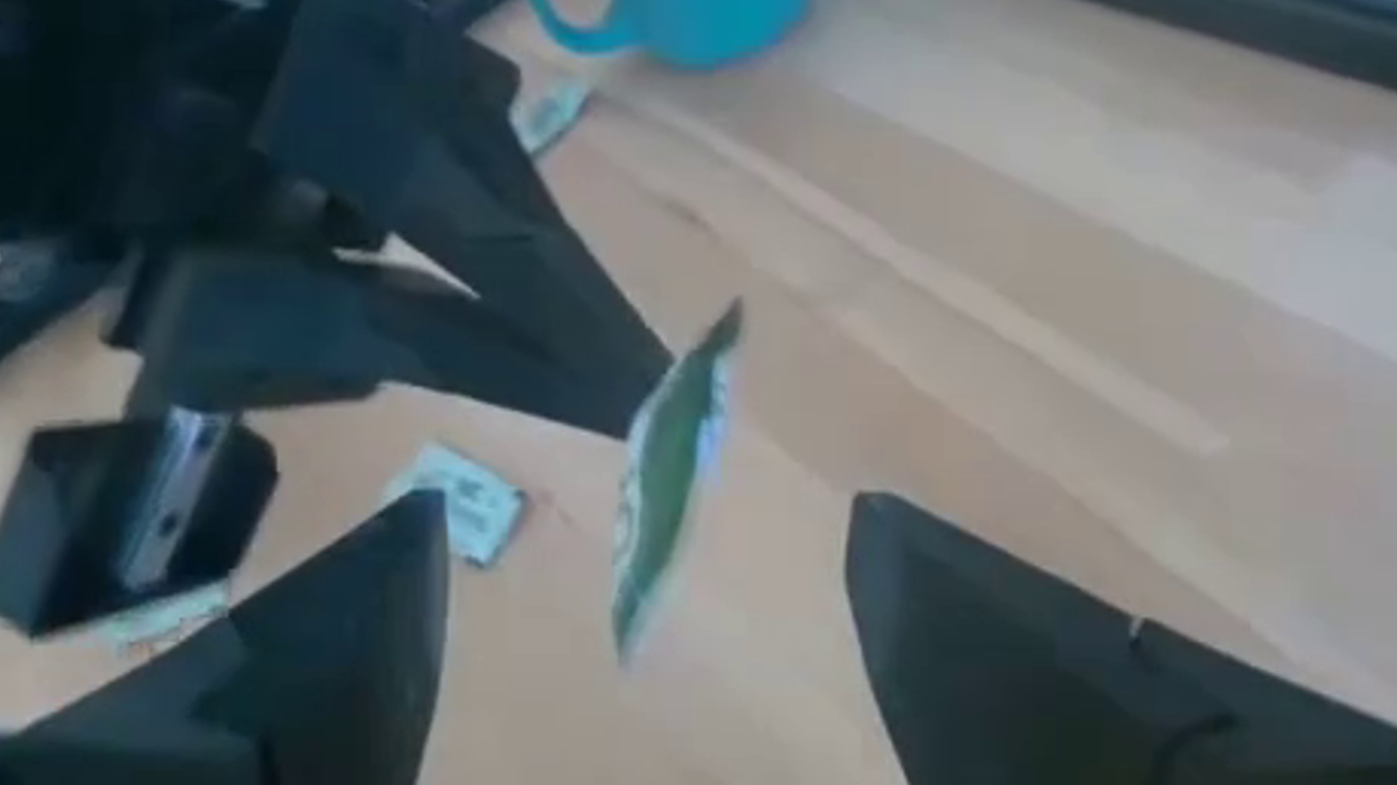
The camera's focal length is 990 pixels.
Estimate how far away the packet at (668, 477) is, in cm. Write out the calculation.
Physical size ~ 1.0 cm
Endpoints: (626, 463), (698, 487)
Apparent size = sqrt((698 - 626)**2 + (487 - 463)**2) = 76 px
Distance from the camera = focal length * physical size / apparent size = 990 * 1.0 / 76 = 13.0 cm
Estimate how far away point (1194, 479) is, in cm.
28.6
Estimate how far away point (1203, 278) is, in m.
0.325
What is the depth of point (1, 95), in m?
0.143
